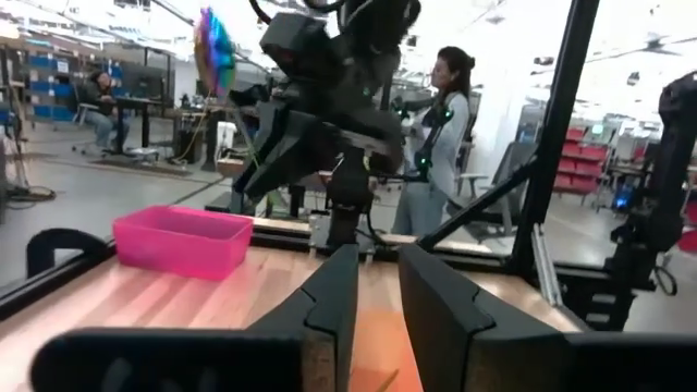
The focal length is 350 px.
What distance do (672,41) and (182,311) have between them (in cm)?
566.1

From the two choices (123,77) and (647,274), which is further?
(123,77)

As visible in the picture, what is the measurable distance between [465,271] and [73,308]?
0.616 metres

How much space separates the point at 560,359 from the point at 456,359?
0.028 metres

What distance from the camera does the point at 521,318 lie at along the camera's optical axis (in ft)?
0.203

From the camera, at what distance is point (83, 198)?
3.387 m

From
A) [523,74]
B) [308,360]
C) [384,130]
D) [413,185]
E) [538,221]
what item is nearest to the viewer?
[308,360]

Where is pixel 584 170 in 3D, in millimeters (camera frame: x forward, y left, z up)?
(4667, -3114, 382)

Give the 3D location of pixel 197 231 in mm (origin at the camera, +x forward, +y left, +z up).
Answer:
(624, 272, -57)

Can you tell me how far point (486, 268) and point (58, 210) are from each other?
3.604 m

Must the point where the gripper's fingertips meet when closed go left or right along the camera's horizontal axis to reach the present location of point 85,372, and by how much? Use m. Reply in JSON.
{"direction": "left", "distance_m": 0.036}

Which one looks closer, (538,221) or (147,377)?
(147,377)

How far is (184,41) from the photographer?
4.622m

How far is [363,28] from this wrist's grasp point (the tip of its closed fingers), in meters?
0.246

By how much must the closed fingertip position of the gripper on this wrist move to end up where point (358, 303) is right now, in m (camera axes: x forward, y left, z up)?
(0.407, -0.001, -0.134)

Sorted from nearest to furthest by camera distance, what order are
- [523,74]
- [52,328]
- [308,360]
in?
1. [308,360]
2. [52,328]
3. [523,74]

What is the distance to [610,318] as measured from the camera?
2.320 feet

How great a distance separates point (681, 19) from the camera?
389.3cm

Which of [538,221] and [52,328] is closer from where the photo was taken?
[52,328]

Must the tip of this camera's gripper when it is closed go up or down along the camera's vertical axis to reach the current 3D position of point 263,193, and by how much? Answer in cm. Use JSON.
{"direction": "up", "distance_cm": 2.4}

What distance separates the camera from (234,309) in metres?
0.458

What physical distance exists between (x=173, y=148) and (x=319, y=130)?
17.331ft

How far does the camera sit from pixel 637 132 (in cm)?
438.7

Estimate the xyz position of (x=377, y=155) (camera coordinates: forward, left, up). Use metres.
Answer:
(0.282, -0.021, 0.035)

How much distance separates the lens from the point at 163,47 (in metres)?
4.583

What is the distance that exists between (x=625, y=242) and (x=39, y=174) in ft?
17.162

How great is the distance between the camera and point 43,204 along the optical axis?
3084 mm
